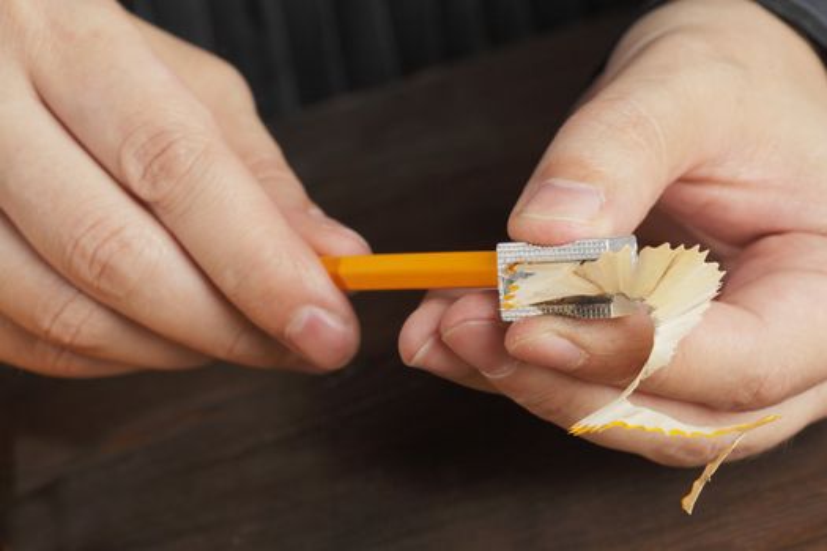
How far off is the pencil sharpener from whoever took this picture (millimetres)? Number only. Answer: 273
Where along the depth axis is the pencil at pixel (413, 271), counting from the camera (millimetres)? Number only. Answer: 284
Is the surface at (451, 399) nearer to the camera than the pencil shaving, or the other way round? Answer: pencil shaving
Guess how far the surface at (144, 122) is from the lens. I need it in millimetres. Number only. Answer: 308
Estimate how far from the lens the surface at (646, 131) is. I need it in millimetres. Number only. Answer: 290
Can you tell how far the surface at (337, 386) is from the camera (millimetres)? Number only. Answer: 339
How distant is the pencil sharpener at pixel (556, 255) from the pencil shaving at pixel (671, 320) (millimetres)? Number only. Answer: 23
